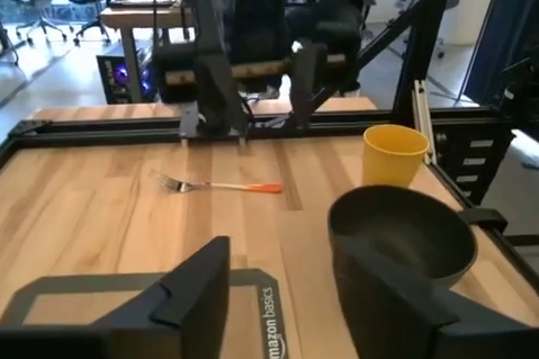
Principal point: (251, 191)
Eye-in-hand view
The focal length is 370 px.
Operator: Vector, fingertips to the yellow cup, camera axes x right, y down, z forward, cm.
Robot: (15.8, -5.7, 34.7)
